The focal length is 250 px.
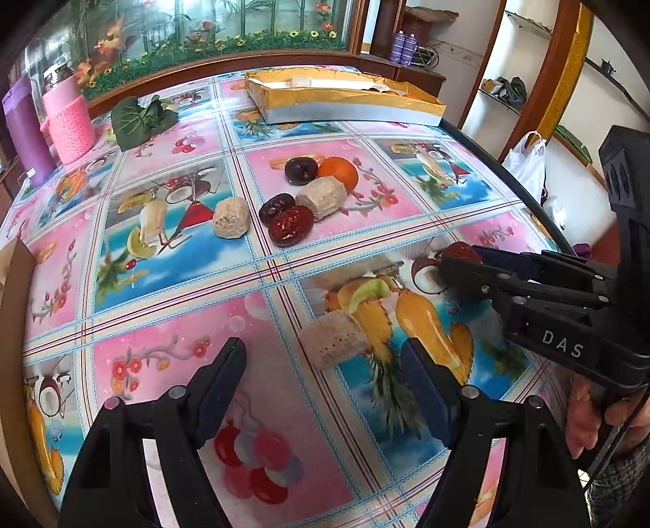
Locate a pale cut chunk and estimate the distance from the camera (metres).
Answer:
[336,339], 0.104 metres

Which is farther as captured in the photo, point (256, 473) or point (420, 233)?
point (420, 233)

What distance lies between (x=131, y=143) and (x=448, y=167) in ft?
1.343

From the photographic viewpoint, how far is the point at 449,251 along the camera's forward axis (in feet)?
0.494

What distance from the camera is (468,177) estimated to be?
10.00 inches

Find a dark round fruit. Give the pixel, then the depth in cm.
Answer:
[300, 168], 18.4 cm

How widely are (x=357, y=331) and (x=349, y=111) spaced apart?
28.8 centimetres

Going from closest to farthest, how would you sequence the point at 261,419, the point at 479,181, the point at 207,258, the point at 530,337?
the point at 530,337
the point at 261,419
the point at 207,258
the point at 479,181

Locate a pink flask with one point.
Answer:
(68, 118)

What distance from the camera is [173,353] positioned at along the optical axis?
0.373ft

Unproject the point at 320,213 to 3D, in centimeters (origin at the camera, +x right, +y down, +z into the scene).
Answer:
(-0.2, -4.0, 16.4)

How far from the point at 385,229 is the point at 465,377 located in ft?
0.386

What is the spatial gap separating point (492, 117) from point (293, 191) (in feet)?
4.457

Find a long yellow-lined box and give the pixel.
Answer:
(345, 109)

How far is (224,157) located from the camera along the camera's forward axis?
0.212 m

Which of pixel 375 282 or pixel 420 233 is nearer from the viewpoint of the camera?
pixel 375 282

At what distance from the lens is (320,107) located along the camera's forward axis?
0.838 feet

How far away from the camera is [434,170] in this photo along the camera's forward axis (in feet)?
0.804

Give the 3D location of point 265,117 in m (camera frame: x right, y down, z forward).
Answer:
(-0.071, -0.190, 0.254)

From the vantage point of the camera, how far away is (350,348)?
10.6 cm

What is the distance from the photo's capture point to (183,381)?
107mm
